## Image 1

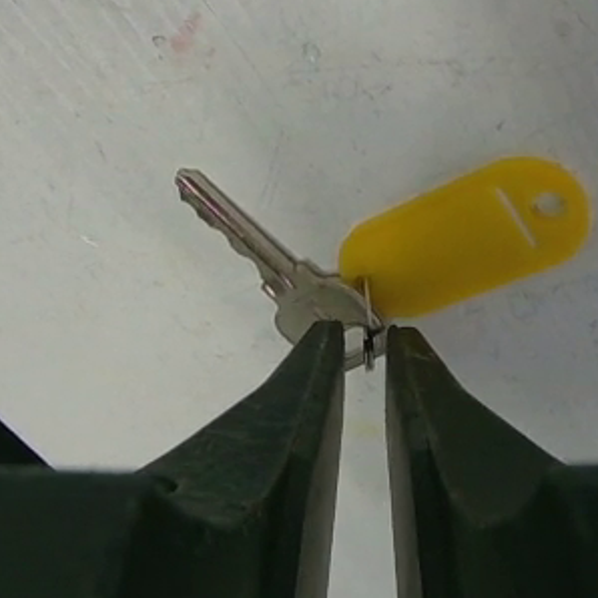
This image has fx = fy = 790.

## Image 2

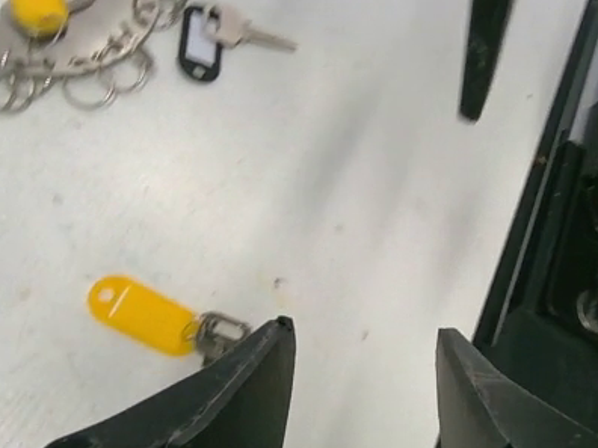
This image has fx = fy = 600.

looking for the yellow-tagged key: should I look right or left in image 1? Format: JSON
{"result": "right"}
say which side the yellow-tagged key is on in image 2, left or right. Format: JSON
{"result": "left"}
